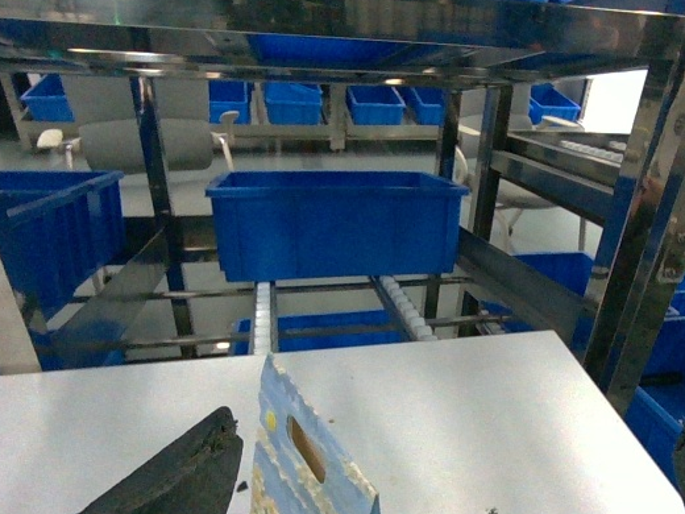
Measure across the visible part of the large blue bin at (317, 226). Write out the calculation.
Physical span ≈ 43.8 cm
Endpoints: (215, 226), (457, 226)
Span in pixels = 457 − 215 = 242 px
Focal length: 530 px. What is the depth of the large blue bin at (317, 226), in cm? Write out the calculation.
Distance = focal length × physical span / span in pixels = 530 × 43.8 / 242 = 95.9 cm
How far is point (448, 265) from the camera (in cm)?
103.0
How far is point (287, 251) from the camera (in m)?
0.954
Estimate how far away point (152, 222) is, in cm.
116.1
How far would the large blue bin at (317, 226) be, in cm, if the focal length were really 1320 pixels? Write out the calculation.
Distance = focal length × physical span / span in pixels = 1320 × 43.8 / 242 = 238.9 cm
